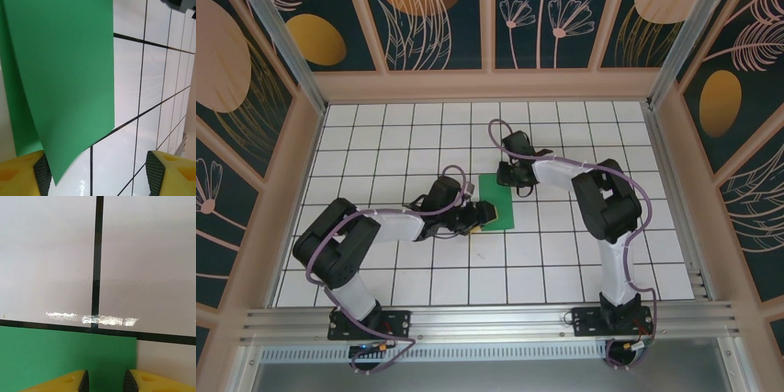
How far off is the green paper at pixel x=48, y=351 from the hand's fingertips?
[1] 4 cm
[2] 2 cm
1
